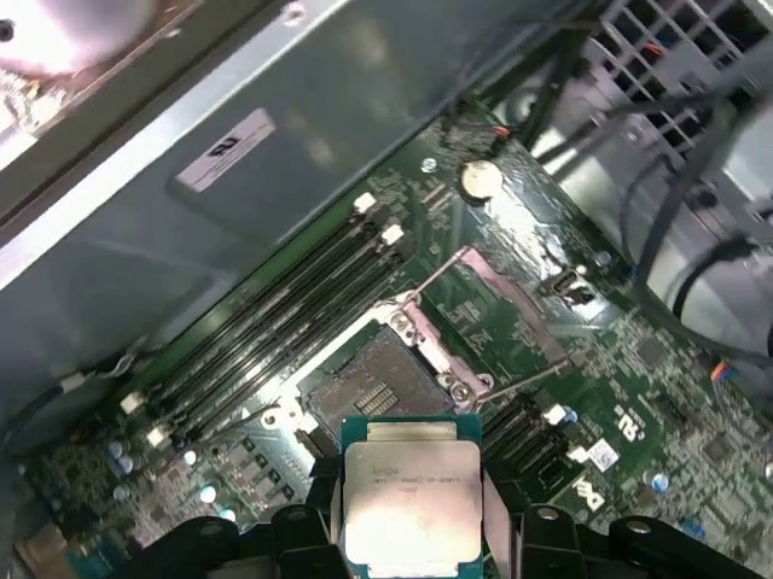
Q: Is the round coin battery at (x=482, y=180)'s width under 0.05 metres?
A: yes
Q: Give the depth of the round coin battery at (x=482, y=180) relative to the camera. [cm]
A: 24.2
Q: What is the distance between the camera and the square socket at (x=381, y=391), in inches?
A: 9.5
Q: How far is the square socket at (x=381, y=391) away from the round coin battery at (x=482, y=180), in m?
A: 0.118
